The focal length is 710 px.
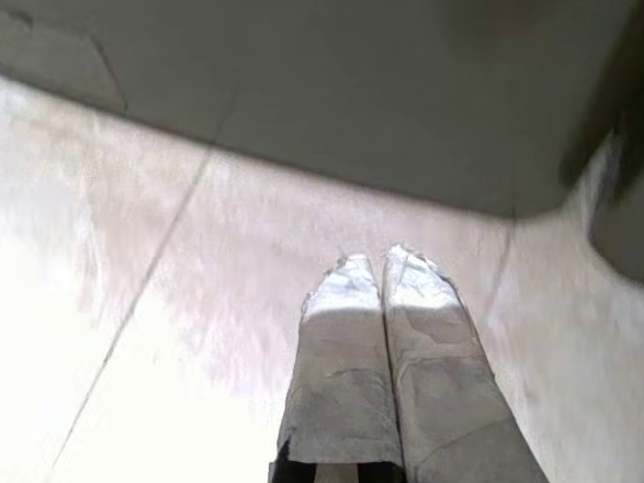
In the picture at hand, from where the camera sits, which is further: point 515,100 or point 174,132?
point 174,132

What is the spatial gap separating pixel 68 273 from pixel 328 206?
0.911 ft

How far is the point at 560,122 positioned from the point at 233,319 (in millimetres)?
353

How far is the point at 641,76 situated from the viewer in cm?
52.8

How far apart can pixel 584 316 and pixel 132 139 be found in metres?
0.514

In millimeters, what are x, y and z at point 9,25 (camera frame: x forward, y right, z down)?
(694, -303, -206)

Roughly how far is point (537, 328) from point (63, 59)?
0.538m

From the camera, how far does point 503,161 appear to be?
636 mm

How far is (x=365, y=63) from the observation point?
22.45 inches

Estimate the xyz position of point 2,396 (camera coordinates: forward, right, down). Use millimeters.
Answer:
(671, -312, 151)

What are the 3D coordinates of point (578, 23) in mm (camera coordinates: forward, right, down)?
(473, 166, -141)

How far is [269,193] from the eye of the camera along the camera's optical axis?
0.761 m

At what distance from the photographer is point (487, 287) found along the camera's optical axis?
714 mm

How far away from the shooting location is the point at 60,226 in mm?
746

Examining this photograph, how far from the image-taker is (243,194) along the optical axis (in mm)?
760

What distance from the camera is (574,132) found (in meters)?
0.583

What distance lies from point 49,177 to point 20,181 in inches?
1.28

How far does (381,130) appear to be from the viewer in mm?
645

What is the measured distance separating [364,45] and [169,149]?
1.016 ft
